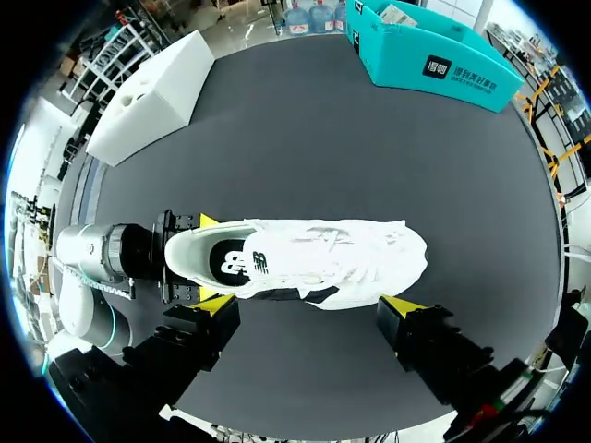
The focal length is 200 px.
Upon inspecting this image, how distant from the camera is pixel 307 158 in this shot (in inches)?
11.15

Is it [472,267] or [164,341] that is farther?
[472,267]

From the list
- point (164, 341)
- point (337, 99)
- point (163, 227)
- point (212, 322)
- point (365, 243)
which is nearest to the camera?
point (164, 341)

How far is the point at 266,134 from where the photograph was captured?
0.984 feet

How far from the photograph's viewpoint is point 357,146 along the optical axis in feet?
0.913

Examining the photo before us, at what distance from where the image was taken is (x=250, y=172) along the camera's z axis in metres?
0.290

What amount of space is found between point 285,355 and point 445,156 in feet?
1.360

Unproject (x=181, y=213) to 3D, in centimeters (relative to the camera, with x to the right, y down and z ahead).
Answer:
(-22.8, -2.4, 29.4)

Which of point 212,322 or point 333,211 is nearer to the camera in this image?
point 212,322

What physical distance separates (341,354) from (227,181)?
319mm

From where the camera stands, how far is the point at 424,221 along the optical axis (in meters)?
0.249

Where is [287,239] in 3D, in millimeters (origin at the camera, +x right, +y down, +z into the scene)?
(-19, 11, 173)

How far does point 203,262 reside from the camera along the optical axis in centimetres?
21.3

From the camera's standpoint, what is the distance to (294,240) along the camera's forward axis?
6.79 inches

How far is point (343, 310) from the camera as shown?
0.793ft

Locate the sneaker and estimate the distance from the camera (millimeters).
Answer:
(314, 258), 174 millimeters

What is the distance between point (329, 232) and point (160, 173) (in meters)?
0.391

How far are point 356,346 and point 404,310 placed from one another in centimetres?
19.9
